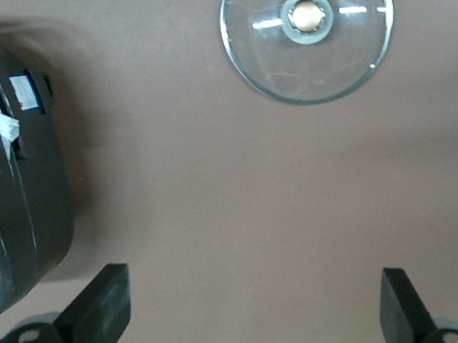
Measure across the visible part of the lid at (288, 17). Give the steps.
True size ≈ 24.2 cm
Opposite edges: (221, 17), (392, 17)
Apparent size = 392 - 221 = 171 px
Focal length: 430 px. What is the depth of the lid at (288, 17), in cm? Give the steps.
Distance from the camera = focal length · true size / apparent size = 430 · 24.2 / 171 = 60.9 cm
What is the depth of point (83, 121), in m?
0.635
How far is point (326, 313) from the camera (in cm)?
68.1
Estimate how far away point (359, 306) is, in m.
0.678
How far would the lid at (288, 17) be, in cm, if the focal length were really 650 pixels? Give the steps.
Distance from the camera = focal length · true size / apparent size = 650 · 24.2 / 171 = 92.0 cm
